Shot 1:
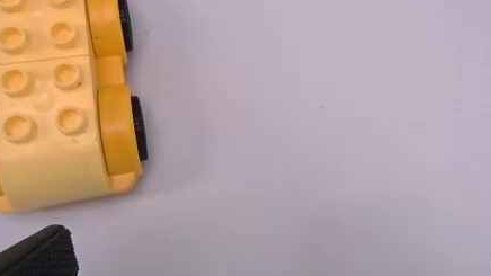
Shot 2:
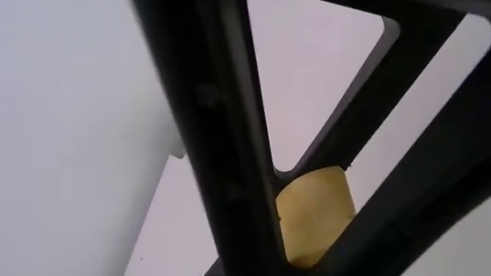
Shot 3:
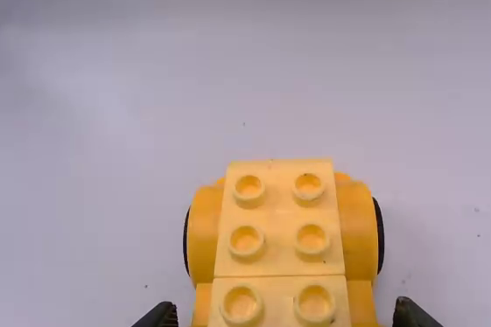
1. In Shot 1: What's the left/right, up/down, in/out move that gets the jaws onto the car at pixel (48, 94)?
0.081 m to the left, 0.005 m up, 0.063 m forward
